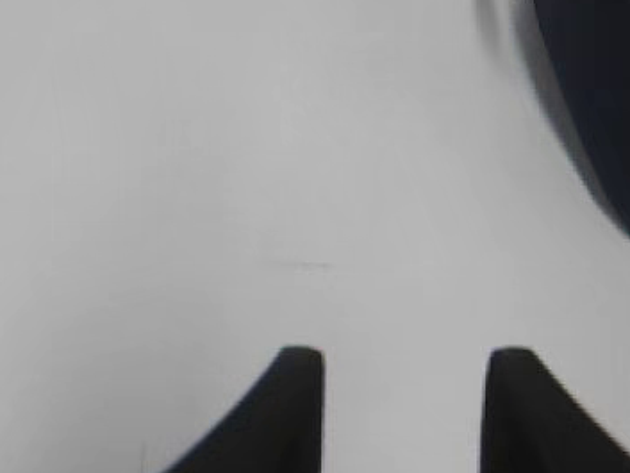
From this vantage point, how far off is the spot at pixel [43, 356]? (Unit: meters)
0.388
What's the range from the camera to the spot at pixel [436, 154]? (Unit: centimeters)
46.8
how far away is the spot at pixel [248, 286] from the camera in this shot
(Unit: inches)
16.3
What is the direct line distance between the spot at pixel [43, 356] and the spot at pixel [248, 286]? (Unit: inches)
3.6
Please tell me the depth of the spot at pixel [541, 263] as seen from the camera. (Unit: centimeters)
42.8
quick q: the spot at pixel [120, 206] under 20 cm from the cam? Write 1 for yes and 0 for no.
0
